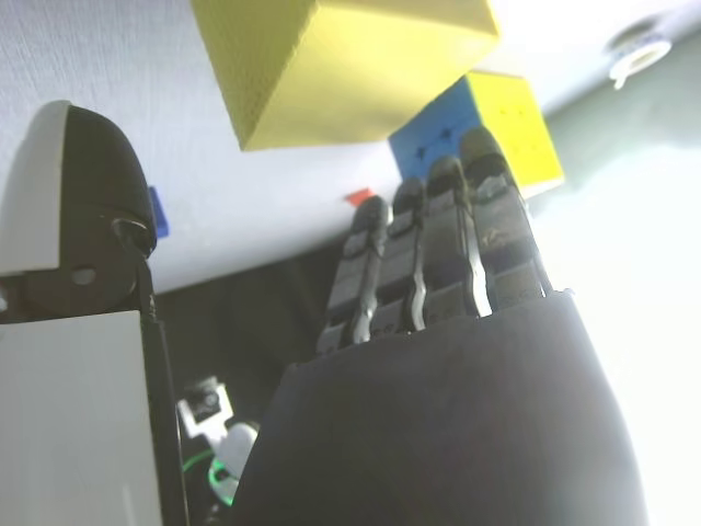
the spot at (682, 67) camera distance (m)	0.334
front-most of the spot at (466, 89), the spot at (620, 95)	spot at (466, 89)
distance camera to the spot at (630, 135) (m)	0.380
real distance the spot at (630, 135) to the spot at (466, 89) (m)	0.254
spatial distance the spot at (682, 67) to the spot at (599, 184) (m)	0.128
the spot at (468, 119) range from camera (m)	0.247
the spot at (599, 184) camera distance (m)	0.417
